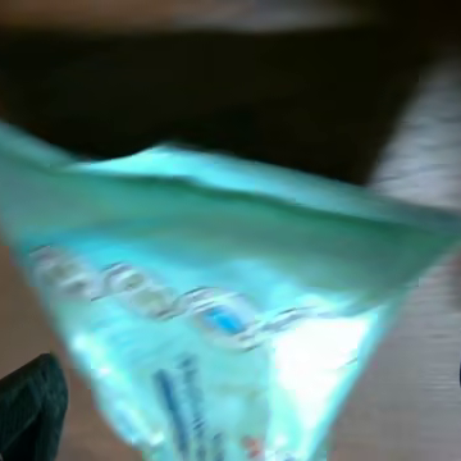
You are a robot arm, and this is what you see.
gripper-frame offset to the packet seen at (222,268) - left 0cm, up 4cm, back 1cm
